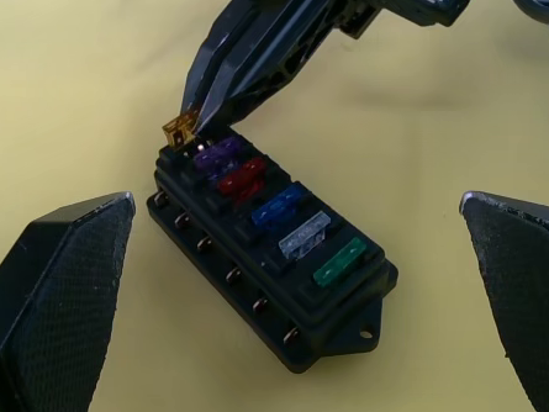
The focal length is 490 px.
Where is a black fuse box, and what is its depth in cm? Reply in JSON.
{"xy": [313, 306], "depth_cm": 15.6}
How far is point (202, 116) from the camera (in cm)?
19.4
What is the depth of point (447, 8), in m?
0.153
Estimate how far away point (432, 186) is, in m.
0.213
